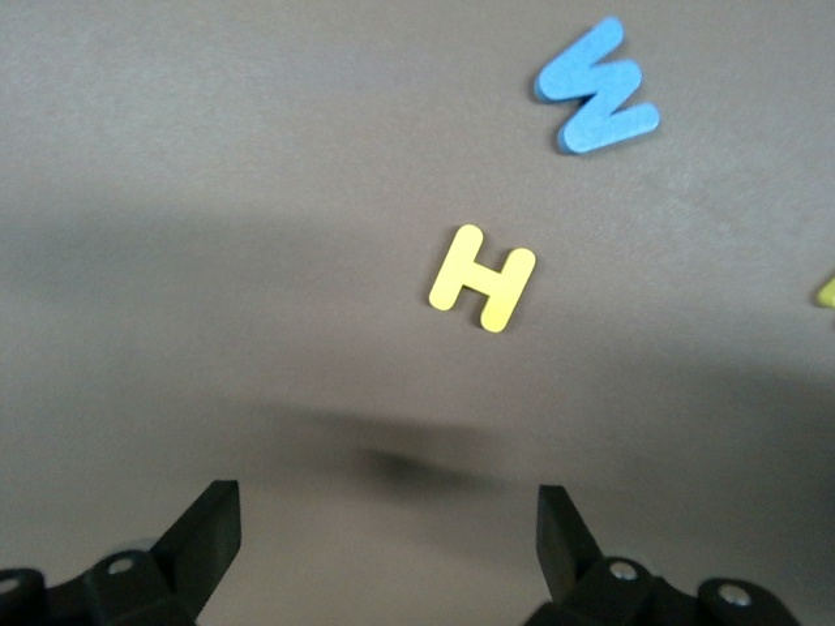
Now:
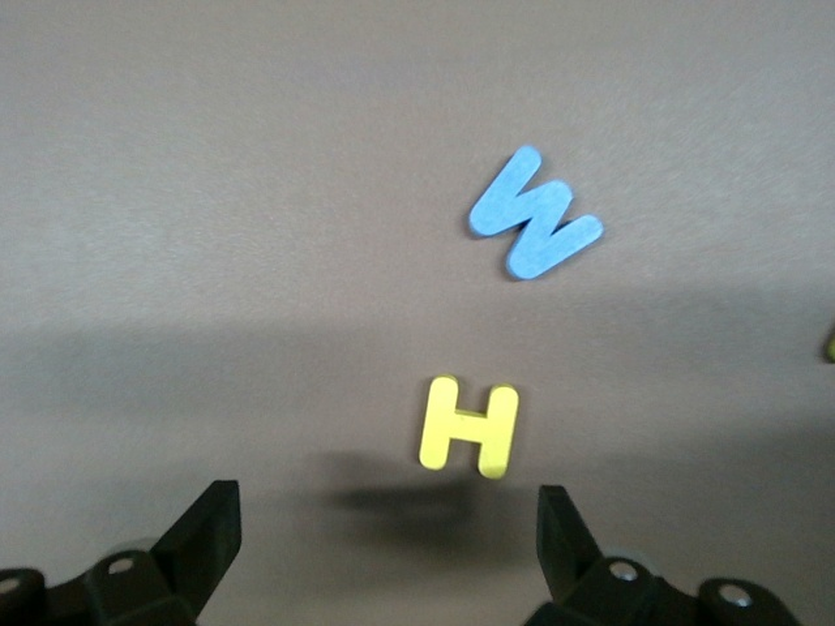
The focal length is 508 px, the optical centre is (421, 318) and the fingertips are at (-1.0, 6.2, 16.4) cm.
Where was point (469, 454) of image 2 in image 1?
[476, 303]
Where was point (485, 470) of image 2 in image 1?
[487, 321]
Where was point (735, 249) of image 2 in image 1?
[770, 178]
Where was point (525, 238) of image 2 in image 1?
[585, 111]
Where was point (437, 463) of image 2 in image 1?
[445, 305]
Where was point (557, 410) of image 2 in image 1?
[565, 287]
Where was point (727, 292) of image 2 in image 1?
[749, 218]
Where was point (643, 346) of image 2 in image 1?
[660, 248]
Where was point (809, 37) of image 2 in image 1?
out of view
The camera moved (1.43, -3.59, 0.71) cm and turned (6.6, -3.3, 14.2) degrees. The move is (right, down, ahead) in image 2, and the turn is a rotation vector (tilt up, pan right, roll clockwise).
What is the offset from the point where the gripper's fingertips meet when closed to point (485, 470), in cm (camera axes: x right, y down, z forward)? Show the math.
In image 1: (487, 321)
Lens distortion: small
Without the rotation = (487, 321) rotated by (-6.6, 3.3, -14.2) degrees = (523, 359)
Shift in y = 359 - 470 = -111 px
Pixels from centre = 359 - 318 = 41 px
Depth = (focal length × move down - pixels from centre × move ahead) / shift = (508 × (-3.59) - 41 × 0.71) / (-111) = (-1823.72 - 29.11) / (-111) = -1852.83 / (-111) = 16.7 cm
Right of the camera = (x - centre x) × depth / focal length = (485 - 421) × 16.7 / 508 = 2.1 cm
Down from the camera = (y - centre y) × depth / focal length = (470 - 318) × 16.7 / 508 = 5.0 cm
Offset = (right, down, depth) - fingertips = (2.1, 5.0, 16.7) - (-1.0, 6.2, 16.4) = (3.1, -1.2, 0.3) cm
Would the fingertips close on that exact spot? maybe
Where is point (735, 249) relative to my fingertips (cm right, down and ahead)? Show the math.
In image 1: (770, 178)
Lens distortion: small
Without the rotation = (770, 178) rotated by (-6.6, 3.3, -14.2) degrees = (763, 150)
Shift in y = 150 - 249 = -99 px
Pixels from centre = 150 - 318 = -168 px
Depth = (focal length × move down - pixels from centre × move ahead) / shift = (508 × (-3.59) - (-168) × 0.71) / (-99) = (-1823.72 - (-119.28)) / (-99) = -1704.44 / (-99) = 17.2 cm
Right of the camera ≈ 10.8 cm
Down from the camera ≈ -2.4 cm
Offset = (right, down, depth) - fingertips = (10.8, -2.4, 17.2) - (-1.0, 6.2, 16.4) = (11.8, -8.6, 0.8) cm
Would the fingertips close on that exact spot? no
